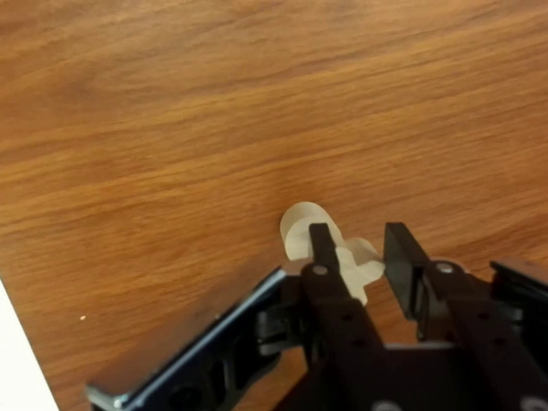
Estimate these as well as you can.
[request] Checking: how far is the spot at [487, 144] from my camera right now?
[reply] It's 22.1 centimeters away.
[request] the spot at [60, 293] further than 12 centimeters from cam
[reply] yes
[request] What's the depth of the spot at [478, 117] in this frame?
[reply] Looks like 21.7 centimeters.
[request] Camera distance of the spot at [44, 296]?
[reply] 22.8 centimeters or so.
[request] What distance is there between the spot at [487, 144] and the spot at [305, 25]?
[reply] About 11.5 centimeters apart.
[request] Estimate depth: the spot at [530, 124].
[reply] 21.9 centimeters or so.
